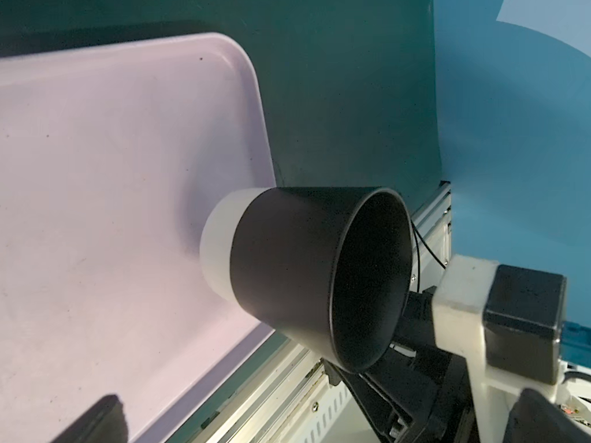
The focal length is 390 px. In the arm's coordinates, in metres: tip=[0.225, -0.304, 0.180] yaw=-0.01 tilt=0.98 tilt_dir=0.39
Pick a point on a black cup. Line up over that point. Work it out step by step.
Black cup: pixel (287, 277)
Where the gripper would land: (40, 269)
Gap right in the image ≈ 0.072 m
Gap up in the image ≈ -0.004 m
Image right, in the arm's axes = (cos(yaw), sin(yaw)) = (cos(-0.01), sin(-0.01)) = (1.000, -0.010)
Image up, in the arm's axes = (-sin(yaw), cos(yaw)) = (0.010, 1.000)
Move = gap right × image right + gap up × image up = 0.072 × (1.000, -0.010) + (-0.004) × (0.010, 1.000) = (0.072, -0.005) m
Target = tip + move = (0.225, -0.304) + (0.072, -0.005) = (0.297, -0.309) m
Distance to move = √(0.072² + (-0.005)²) = 0.072 m
Lined up before moving (within 0.02 m)? 0.072 ≥ 0.02, so no
